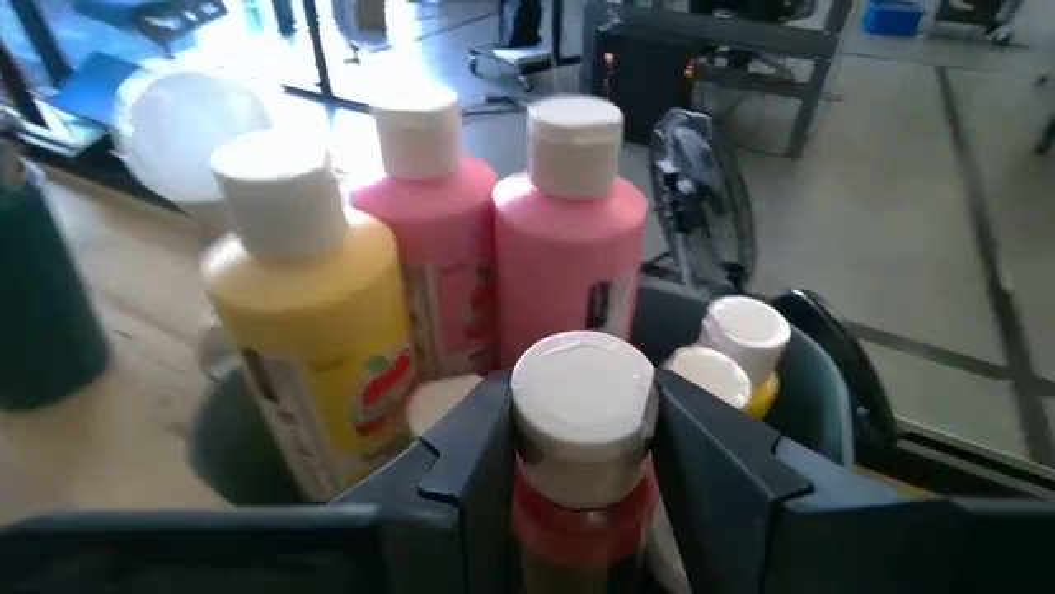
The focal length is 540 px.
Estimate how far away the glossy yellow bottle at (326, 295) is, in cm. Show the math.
Actual size ≈ 5.0 cm
Opposite edges: (228, 346), (398, 260)
Apparent size = √((398 - 228)² + (346 - 260)²) = 191 px
Depth = focal length · actual size / apparent size = 540 · 5.0 / 191 = 14.1 cm
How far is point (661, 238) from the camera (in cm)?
199.8
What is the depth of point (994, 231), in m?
2.191
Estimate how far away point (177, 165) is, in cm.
20.7
